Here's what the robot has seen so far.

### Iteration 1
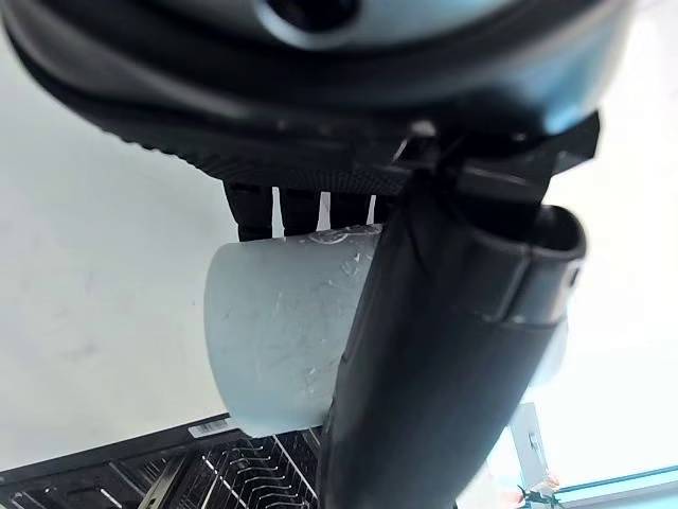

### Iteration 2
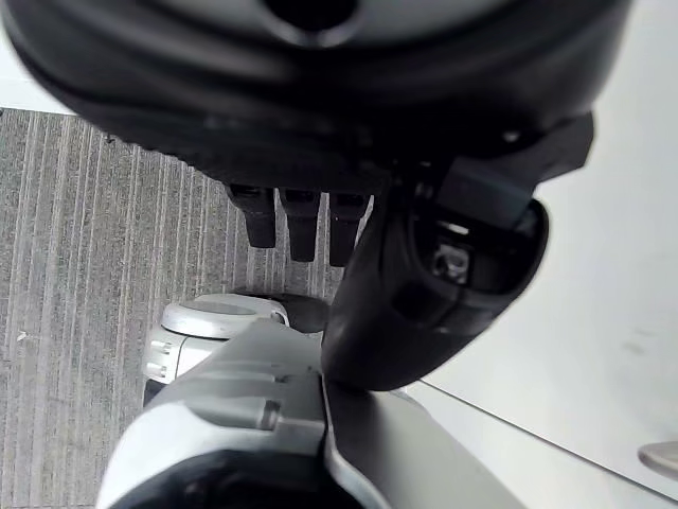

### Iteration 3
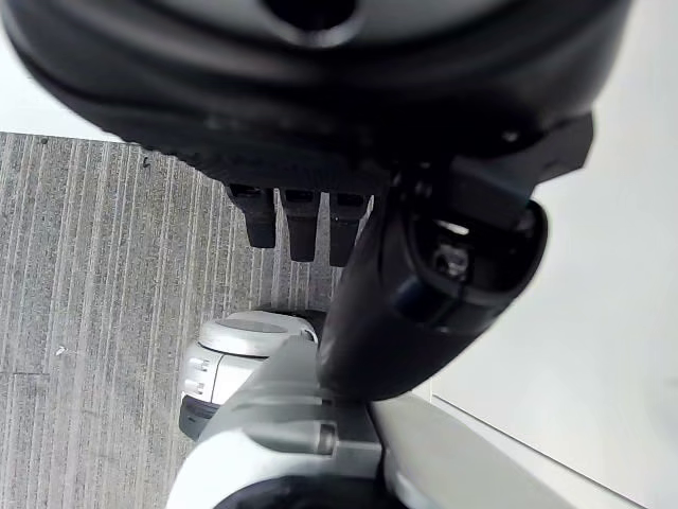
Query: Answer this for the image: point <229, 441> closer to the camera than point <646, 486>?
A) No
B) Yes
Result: B
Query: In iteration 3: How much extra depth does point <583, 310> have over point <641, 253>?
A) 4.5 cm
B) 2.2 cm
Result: A
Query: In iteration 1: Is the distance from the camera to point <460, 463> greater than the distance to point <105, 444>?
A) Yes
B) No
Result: B
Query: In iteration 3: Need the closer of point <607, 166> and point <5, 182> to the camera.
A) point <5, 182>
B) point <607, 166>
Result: B
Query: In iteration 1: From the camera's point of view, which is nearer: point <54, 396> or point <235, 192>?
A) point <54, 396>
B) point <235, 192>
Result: B
